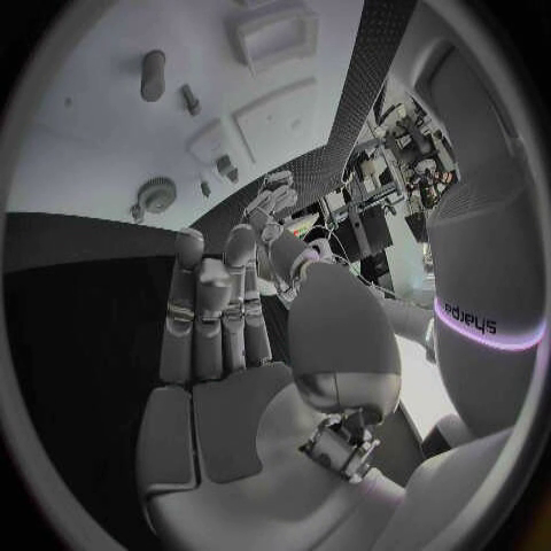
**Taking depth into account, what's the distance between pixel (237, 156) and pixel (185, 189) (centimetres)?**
Around 9.6 cm.

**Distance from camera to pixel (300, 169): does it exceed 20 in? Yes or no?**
No.

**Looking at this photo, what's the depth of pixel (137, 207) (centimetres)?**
Around 17.2 cm.

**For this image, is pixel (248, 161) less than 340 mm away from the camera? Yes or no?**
Yes.

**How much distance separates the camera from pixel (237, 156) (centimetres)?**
Around 21.3 cm.

